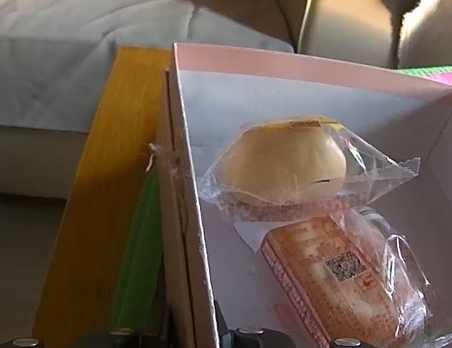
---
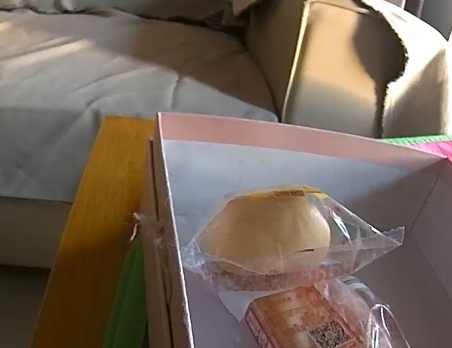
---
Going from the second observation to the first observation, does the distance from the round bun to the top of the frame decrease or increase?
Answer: Decrease
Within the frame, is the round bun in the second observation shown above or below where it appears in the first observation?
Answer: Below
